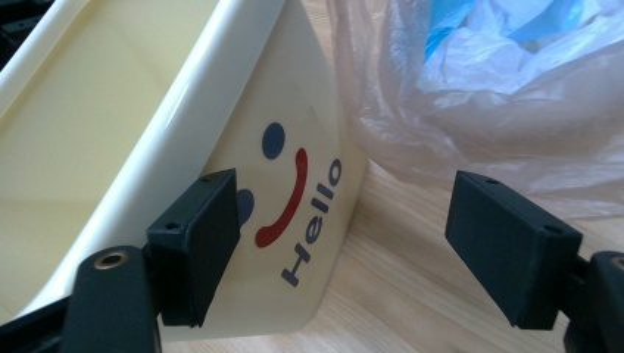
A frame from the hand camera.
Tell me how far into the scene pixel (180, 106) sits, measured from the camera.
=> 7.9 centimetres
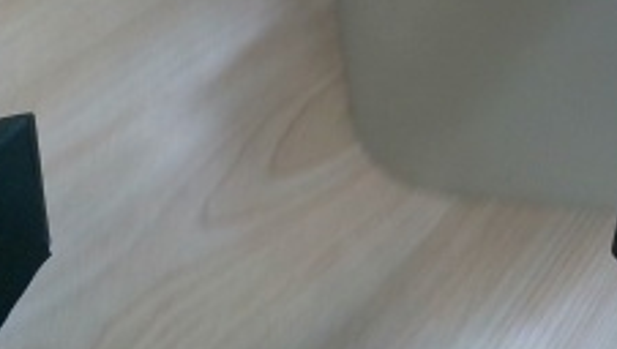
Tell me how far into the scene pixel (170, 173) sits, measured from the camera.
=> 17.9 centimetres
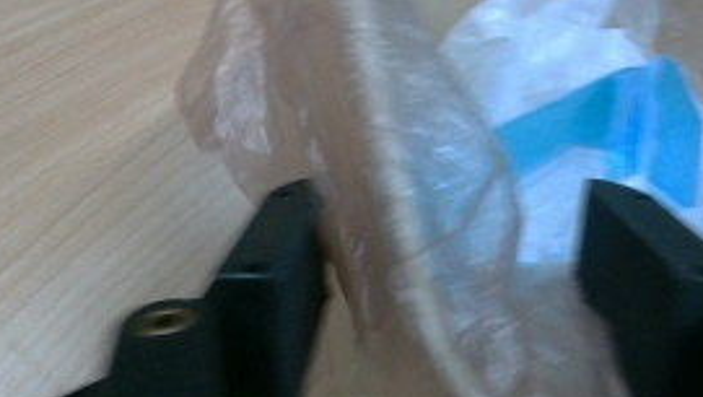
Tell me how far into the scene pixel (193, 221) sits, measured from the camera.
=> 22.6 centimetres
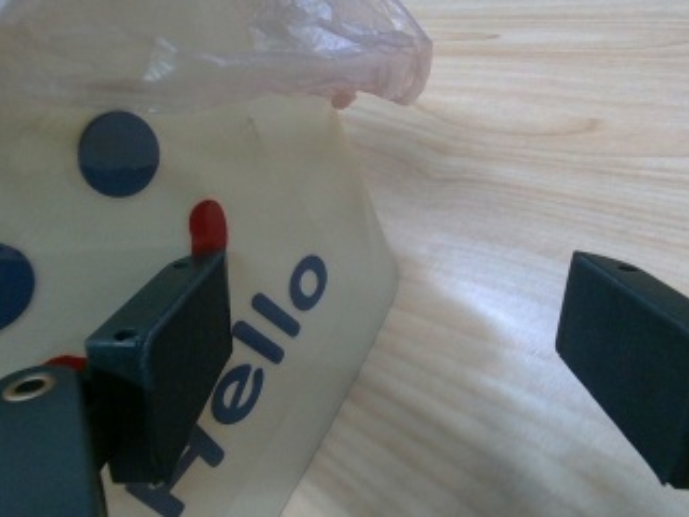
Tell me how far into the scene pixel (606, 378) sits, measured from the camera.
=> 8.5 centimetres
